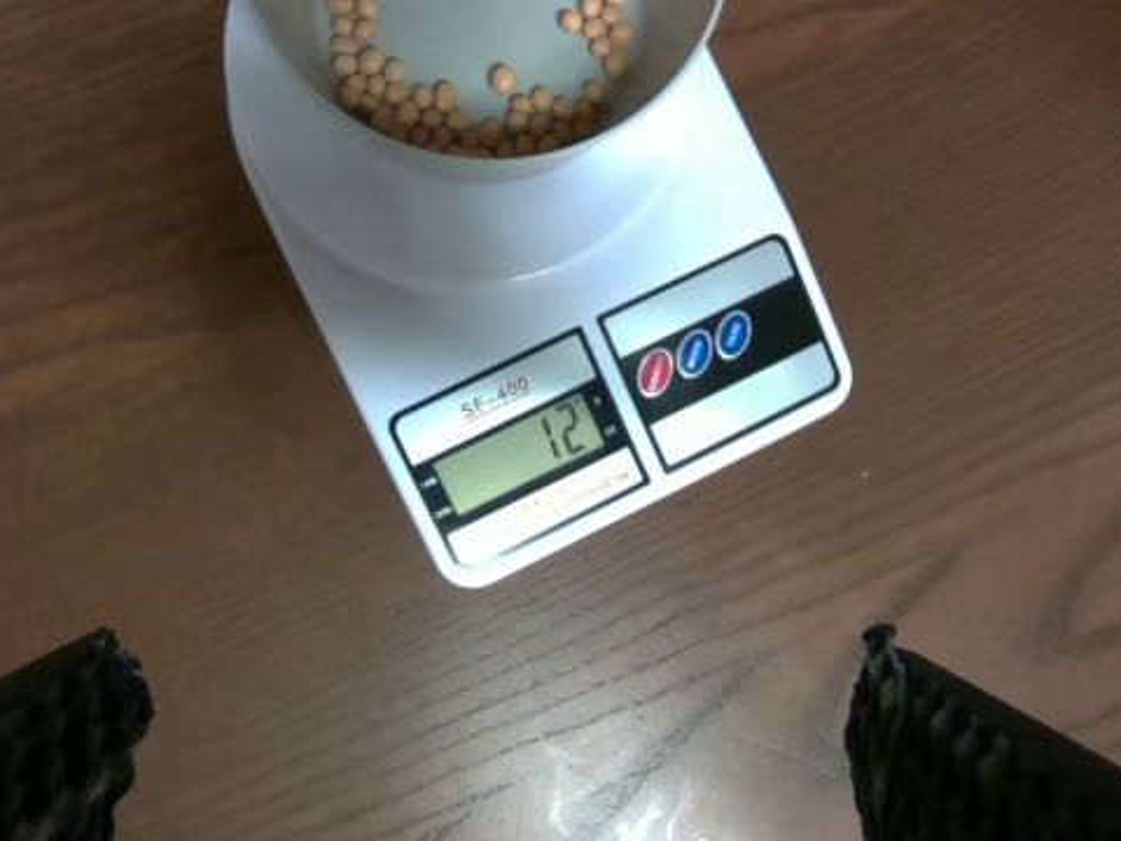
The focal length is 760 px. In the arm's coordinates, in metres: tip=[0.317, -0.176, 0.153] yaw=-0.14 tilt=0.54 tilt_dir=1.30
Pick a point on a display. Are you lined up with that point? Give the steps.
Display: at (552, 440)
Going straight down, the gripper lands at: (464, 565)
Gap right in the image ≈ 0.027 m
Gap up in the image ≈ 0.040 m
Image right, in the arm's axes = (cos(yaw), sin(yaw)) = (cos(-0.14), sin(-0.14)) = (0.990, -0.140)
Image up, in the arm's axes = (-sin(yaw), cos(yaw)) = (0.140, 0.990)
Move = gap right × image right + gap up × image up = 0.027 × (0.990, -0.140) + 0.040 × (0.140, 0.990) = (0.032, 0.036) m
Target = tip + move = (0.317, -0.176) + (0.032, 0.036) = (0.349, -0.140) m
Distance to move = √(0.032² + 0.036²) = 0.048 m
Lined up (within 0.02 m)? 0.048 ≥ 0.02, so no
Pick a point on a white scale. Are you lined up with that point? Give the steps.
White scale: at (573, 314)
Going straight down, the gripper lands at: (464, 565)
Gap right in the image ≈ 0.033 m
Gap up in the image ≈ 0.079 m
Image right, in the arm's axes = (cos(yaw), sin(yaw)) = (cos(-0.14), sin(-0.14)) = (0.990, -0.140)
Image up, in the arm's axes = (-sin(yaw), cos(yaw)) = (0.140, 0.990)
Move = gap right × image right + gap up × image up = 0.033 × (0.990, -0.140) + 0.079 × (0.140, 0.990) = (0.044, 0.074) m
Target = tip + move = (0.317, -0.176) + (0.044, 0.074) = (0.361, -0.102) m
Distance to move = √(0.044² + 0.074²) = 0.086 m
Lined up (within 0.02 m)? 0.086 ≥ 0.02, so no
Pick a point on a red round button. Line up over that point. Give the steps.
Red round button: at (655, 370)
Going straight down, the gripper lands at: (464, 565)
Gap right in the image ≈ 0.060 m
Gap up in the image ≈ 0.063 m
Image right, in the arm's axes = (cos(yaw), sin(yaw)) = (cos(-0.14), sin(-0.14)) = (0.990, -0.140)
Image up, in the arm's axes = (-sin(yaw), cos(yaw)) = (0.140, 0.990)
Move = gap right × image right + gap up × image up = 0.060 × (0.990, -0.140) + 0.063 × (0.140, 0.990) = (0.068, 0.054) m
Target = tip + move = (0.317, -0.176) + (0.068, 0.054) = (0.385, -0.122) m
Distance to move = √(0.068² + 0.054²) = 0.087 m
Lined up already (within 0.02 m)? 0.087 ≥ 0.02, so no
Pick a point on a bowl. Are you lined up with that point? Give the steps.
Bowl: at (454, 36)
Going straight down, the gripper lands at: (464, 565)
Gap right in the image ≈ -0.006 m
Gap up in the image ≈ 0.157 m
Image right, in the arm's axes = (cos(yaw), sin(yaw)) = (cos(-0.14), sin(-0.14)) = (0.990, -0.140)
Image up, in the arm's axes = (-sin(yaw), cos(yaw)) = (0.140, 0.990)
Move = gap right × image right + gap up × image up = -0.006 × (0.990, -0.140) + 0.157 × (0.140, 0.990) = (0.016, 0.156) m
Target = tip + move = (0.317, -0.176) + (0.016, 0.156) = (0.333, -0.020) m
Distance to move = √(0.016² + 0.156²) = 0.157 m
Lined up (within 0.02 m)? 0.157 ≥ 0.02, so no
